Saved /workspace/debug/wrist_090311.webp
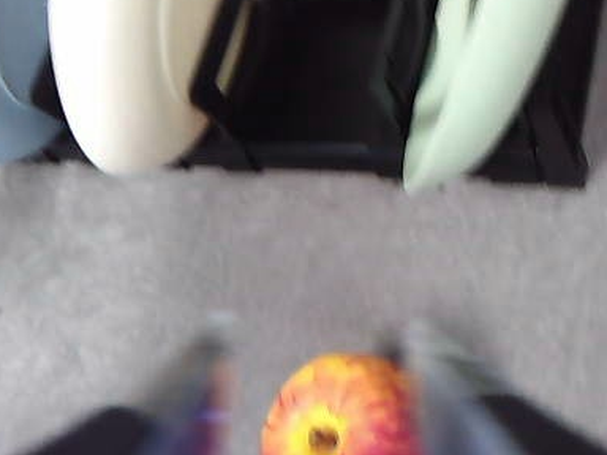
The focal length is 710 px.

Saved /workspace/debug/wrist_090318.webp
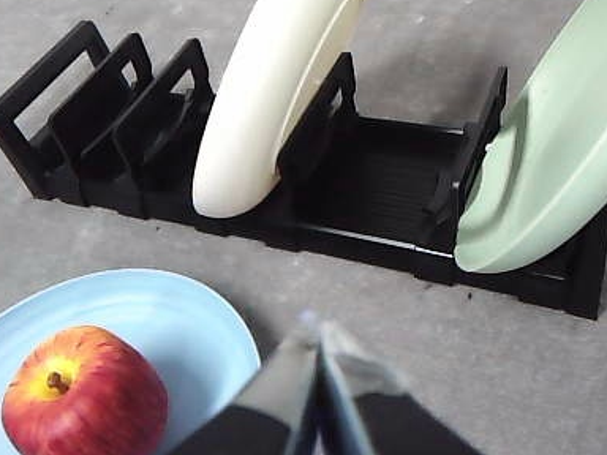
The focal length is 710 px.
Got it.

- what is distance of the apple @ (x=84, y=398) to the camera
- 32.4cm
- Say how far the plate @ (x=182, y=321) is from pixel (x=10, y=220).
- 18.8cm
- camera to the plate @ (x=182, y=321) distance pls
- 41.7cm
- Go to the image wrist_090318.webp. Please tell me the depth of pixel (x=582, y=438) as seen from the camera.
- 33.5cm
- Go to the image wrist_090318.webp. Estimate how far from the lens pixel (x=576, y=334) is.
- 37.1cm
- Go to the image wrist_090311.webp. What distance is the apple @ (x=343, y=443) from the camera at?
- 26.1cm
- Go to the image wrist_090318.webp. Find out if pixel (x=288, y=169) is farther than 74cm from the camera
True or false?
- False
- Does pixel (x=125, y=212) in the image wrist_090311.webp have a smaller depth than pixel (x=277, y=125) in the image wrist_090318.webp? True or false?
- False
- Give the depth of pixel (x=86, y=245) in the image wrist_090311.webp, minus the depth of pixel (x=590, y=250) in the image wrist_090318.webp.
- 11.7cm
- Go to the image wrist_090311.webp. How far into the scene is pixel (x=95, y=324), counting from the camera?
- 42.5cm
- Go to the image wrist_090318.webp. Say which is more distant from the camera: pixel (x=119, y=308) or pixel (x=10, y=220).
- Pixel (x=10, y=220)
